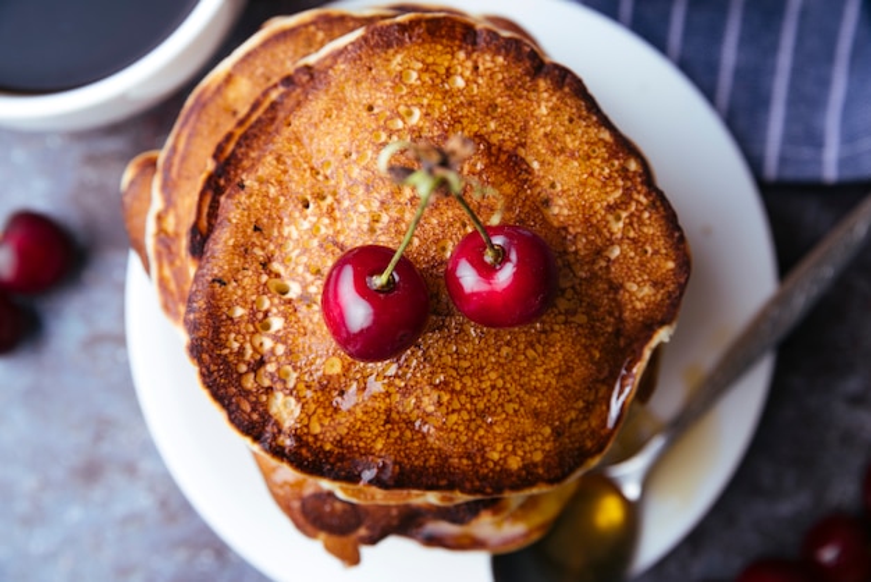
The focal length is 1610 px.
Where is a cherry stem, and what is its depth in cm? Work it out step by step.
Pixel: (425, 194)
Opposite edges: (412, 144), (490, 263)
Span in the image = √((490 - 412)² + (263 - 144)²) = 142 px
Real span ≈ 2.7 cm
Distance from the camera = focal length · real span / span in the image = 1610 · 2.7 / 142 = 30.6 cm
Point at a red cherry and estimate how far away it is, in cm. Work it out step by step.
Pixel: (373, 305)
Opposite edges: (354, 248), (391, 357)
Span in the image = √((391 - 354)² + (357 - 248)²) = 115 px
Real span ≈ 2.4 cm
Distance from the camera = focal length · real span / span in the image = 1610 · 2.4 / 115 = 33.6 cm
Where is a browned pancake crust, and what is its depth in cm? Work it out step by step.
Pixel: (454, 362)
Opposite edges: (216, 396), (633, 149)
Span in the image = √((633 - 216)² + (396 - 149)²) = 485 px
Real span ≈ 11.3 cm
Distance from the camera = focal length · real span / span in the image = 1610 · 11.3 / 485 = 37.5 cm
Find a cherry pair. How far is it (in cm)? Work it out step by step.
Pixel: (472, 272)
Opposite edges: (324, 316), (533, 233)
Span in the image = √((533 - 324)² + (316 - 233)²) = 225 px
Real span ≈ 4.7 cm
Distance from the camera = focal length · real span / span in the image = 1610 · 4.7 / 225 = 33.6 cm
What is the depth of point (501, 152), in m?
0.370
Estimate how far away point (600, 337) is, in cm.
37.5
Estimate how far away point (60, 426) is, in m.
0.477
